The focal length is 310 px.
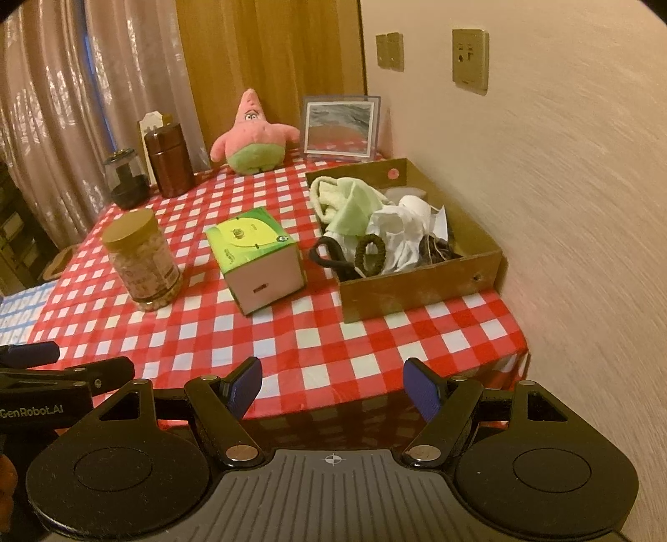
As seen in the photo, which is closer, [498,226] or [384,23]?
[498,226]

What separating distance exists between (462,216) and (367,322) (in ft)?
0.703

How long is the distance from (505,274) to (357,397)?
244 mm

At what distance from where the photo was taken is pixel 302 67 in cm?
71.1

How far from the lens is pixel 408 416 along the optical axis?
33.2 centimetres

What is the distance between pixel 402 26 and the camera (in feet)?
1.430

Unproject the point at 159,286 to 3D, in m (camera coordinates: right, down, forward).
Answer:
(-0.260, -0.004, 0.423)

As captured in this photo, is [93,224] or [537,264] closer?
[537,264]

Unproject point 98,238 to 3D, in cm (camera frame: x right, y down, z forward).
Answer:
(-61.5, -13.2, 64.6)

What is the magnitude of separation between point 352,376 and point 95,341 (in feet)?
1.341

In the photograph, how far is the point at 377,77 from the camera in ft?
2.191

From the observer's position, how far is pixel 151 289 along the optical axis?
0.416 m

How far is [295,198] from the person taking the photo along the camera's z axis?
632 mm

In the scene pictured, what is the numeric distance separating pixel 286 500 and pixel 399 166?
63.3cm

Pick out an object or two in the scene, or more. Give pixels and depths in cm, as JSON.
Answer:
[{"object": "gold lid", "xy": [130, 228], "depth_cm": 37.2}, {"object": "cardboard box", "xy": [417, 288], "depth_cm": 35.6}, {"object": "pale green cloth", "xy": [354, 202], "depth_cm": 38.6}, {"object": "wall", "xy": [563, 209], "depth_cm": 23.3}, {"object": "green tissue pack", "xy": [259, 257], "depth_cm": 35.9}]

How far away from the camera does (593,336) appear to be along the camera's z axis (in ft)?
0.703

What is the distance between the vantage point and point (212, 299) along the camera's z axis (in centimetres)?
43.5

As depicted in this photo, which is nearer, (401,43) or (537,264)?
(537,264)
